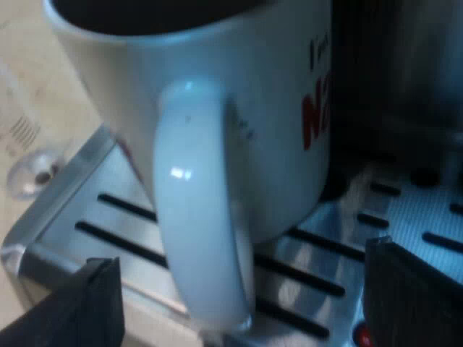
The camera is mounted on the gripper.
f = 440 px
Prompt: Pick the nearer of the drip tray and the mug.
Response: the mug

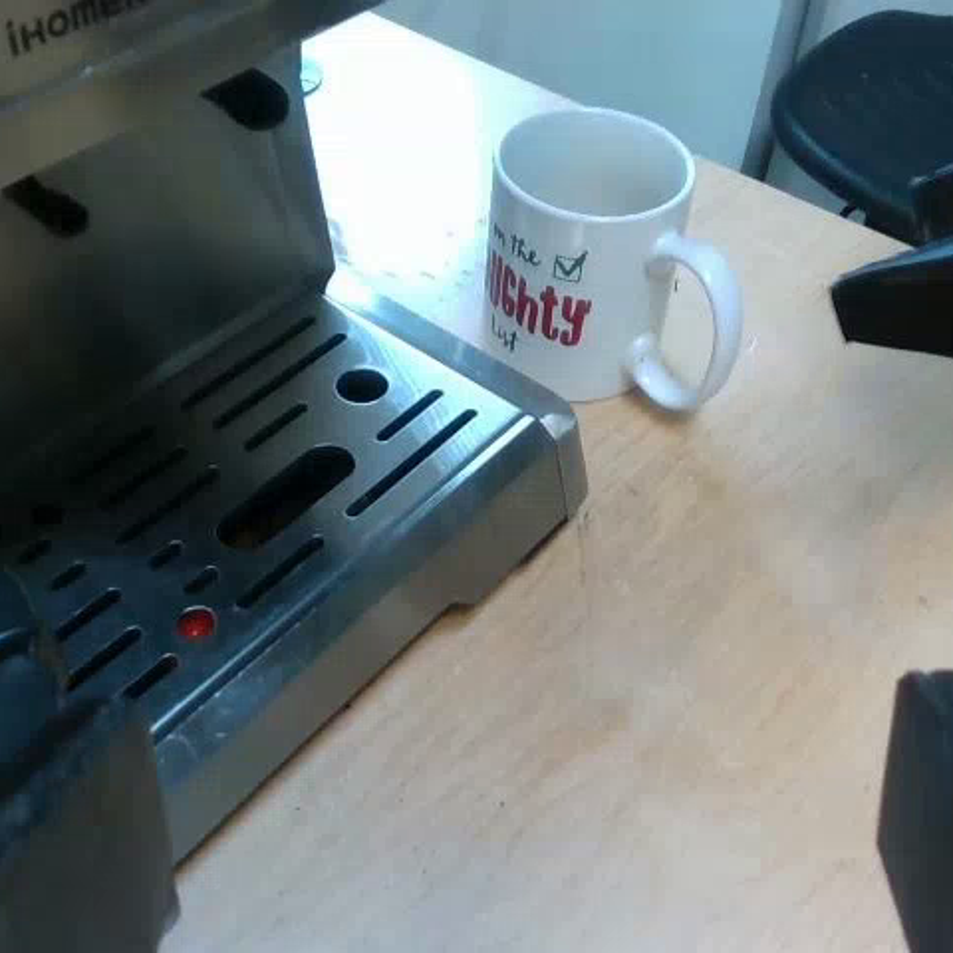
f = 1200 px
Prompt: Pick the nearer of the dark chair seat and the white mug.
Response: the white mug

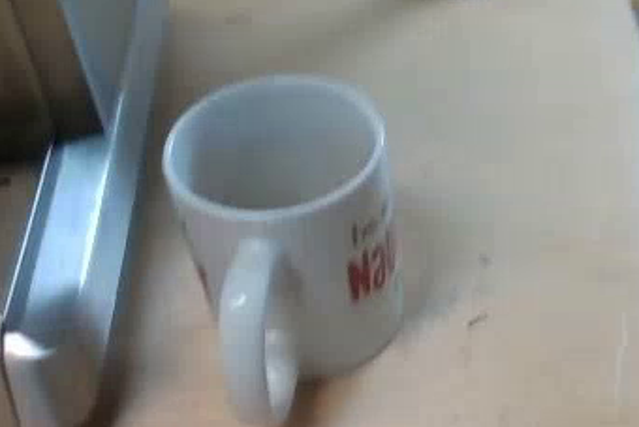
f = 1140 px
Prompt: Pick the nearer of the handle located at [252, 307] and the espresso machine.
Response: the handle

